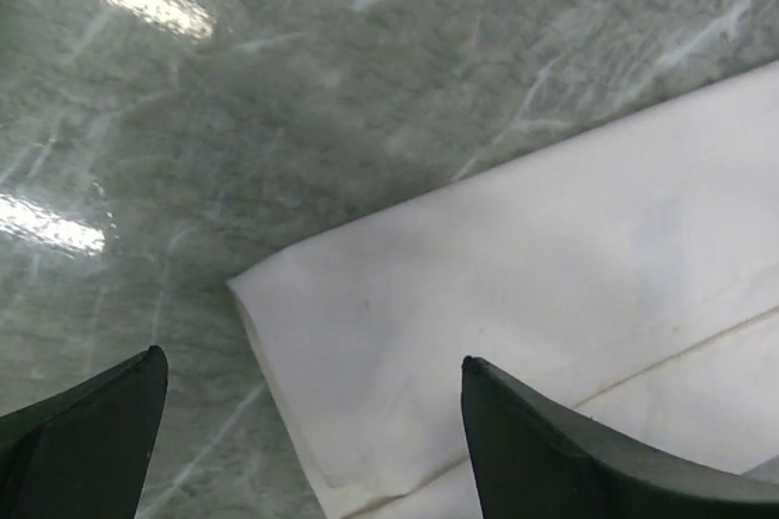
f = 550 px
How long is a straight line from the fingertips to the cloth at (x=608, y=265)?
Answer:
18.9cm
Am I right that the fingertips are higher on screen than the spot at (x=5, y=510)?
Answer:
yes
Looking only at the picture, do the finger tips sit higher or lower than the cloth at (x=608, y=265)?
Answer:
lower
